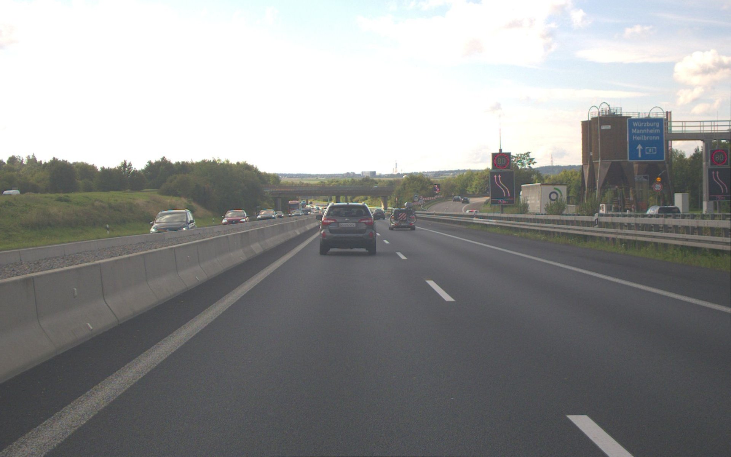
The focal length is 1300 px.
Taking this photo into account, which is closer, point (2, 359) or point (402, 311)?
point (2, 359)

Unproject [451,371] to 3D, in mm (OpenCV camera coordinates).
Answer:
(836, 1380, 12308)

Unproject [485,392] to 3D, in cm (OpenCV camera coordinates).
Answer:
(102, 140, 1087)

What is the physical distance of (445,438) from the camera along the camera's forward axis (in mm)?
8782

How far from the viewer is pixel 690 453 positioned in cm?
821

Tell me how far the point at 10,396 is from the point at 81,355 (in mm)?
2897

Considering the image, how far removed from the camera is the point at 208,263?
1053 inches

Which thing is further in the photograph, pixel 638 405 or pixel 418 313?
pixel 418 313

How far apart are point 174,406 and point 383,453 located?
2.45 m

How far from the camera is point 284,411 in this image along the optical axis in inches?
387

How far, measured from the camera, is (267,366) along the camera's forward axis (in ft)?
40.9

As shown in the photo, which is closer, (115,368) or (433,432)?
(433,432)

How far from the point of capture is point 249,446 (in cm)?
841

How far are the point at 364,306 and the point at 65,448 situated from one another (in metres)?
11.8

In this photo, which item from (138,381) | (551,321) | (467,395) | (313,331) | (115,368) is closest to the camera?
(467,395)

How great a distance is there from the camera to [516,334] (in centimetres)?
1581

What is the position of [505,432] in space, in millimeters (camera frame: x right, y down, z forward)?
(979, 1422, 8952)

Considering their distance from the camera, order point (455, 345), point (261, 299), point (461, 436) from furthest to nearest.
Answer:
point (261, 299) → point (455, 345) → point (461, 436)

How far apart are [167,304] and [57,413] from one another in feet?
33.7

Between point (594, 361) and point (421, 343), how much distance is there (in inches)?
96.3

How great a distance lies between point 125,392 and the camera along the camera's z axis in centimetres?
1083

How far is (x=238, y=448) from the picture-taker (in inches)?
330

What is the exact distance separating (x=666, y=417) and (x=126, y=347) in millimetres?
6725
